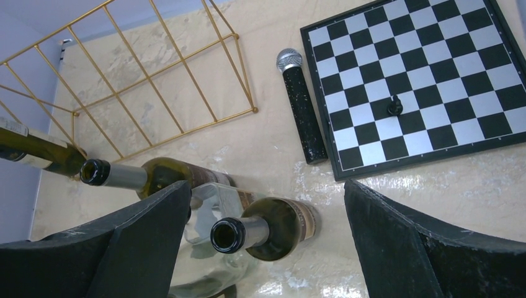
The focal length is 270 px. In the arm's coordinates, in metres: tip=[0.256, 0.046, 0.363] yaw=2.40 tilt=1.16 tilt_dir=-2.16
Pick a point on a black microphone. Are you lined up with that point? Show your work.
Black microphone: at (289, 60)
Where the gripper would land if it went straight down: (336, 228)
Error right in the image ≈ -0.055 m
Error up in the image ≈ 0.304 m
Image right, in the arm's axes = (cos(yaw), sin(yaw)) = (cos(2.40), sin(2.40)) = (-0.737, 0.675)
Image up, in the arm's axes = (-sin(yaw), cos(yaw)) = (-0.675, -0.737)
Move = error right × image right + error up × image up = -0.055 × (-0.737, 0.675) + 0.304 × (-0.675, -0.737) = (-0.165, -0.261) m
Goal = tip + move = (0.256, 0.046) + (-0.165, -0.261) = (0.091, -0.215) m
Length of the move = √((-0.165)² + (-0.261)²) = 0.309 m
Lined up (within 0.02 m)? 0.309 ≥ 0.02, so no
